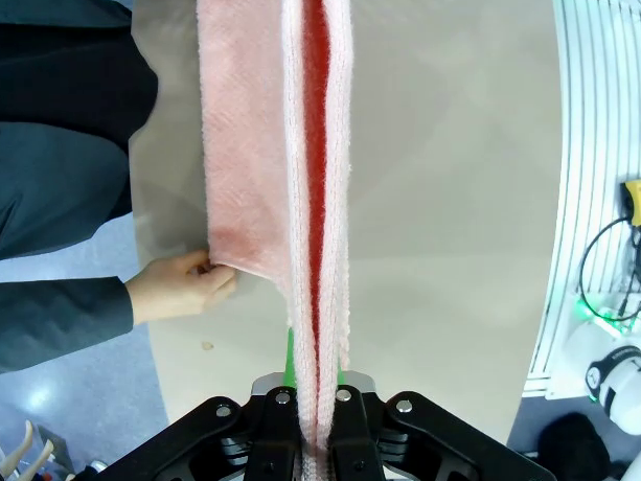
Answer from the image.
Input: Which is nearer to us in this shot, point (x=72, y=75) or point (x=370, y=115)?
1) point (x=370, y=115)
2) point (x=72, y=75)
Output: 2
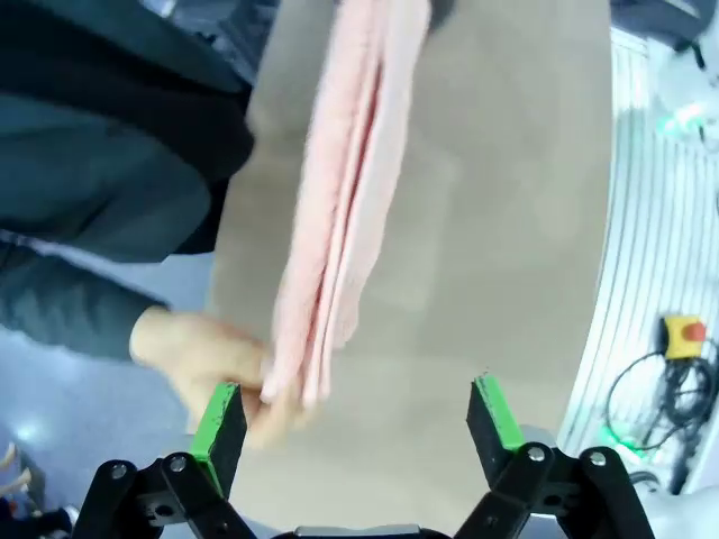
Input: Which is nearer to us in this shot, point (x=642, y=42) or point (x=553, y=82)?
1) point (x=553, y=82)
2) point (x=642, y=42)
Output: 1
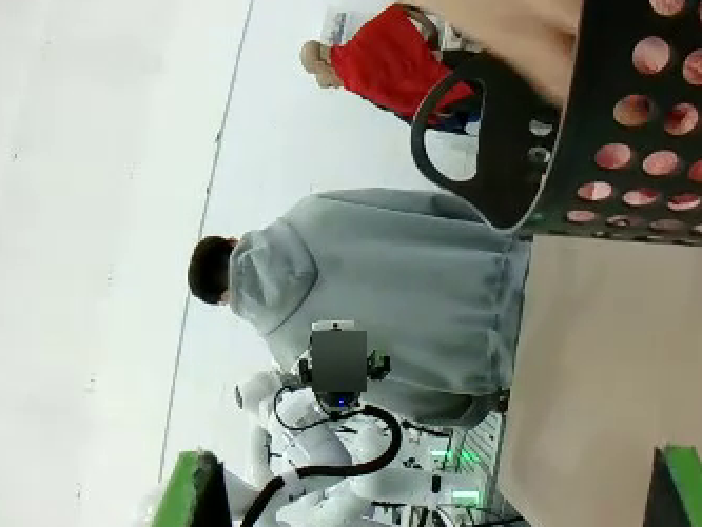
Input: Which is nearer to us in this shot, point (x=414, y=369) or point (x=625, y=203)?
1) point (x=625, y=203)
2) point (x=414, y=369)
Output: 1
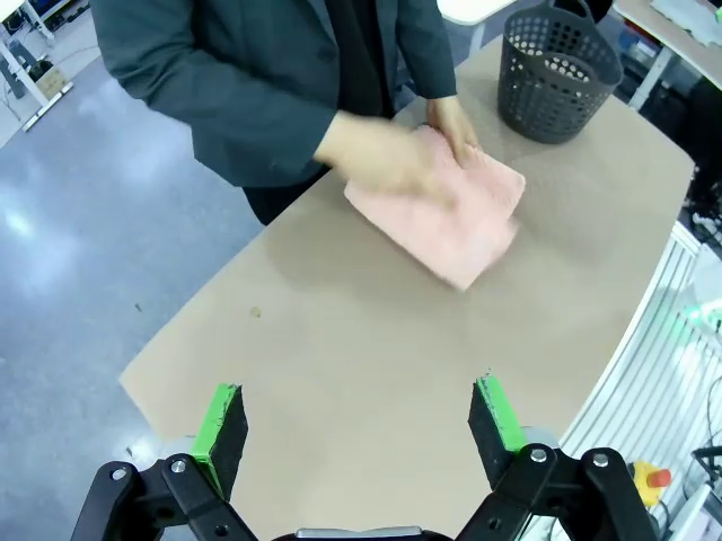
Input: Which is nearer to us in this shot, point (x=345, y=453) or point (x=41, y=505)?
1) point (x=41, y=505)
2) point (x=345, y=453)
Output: 2
